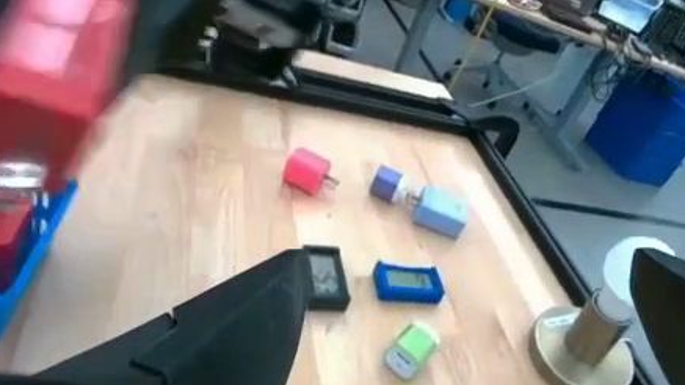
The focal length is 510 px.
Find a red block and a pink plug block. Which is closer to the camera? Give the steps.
Red block: at (57, 52), depth ≈ 14.5 cm
Pink plug block: at (308, 166), depth ≈ 52.1 cm
Comparison: 14.5 < 52.1
Answer: red block
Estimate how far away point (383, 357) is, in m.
0.403
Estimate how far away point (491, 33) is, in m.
3.074
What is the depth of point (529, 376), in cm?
44.6
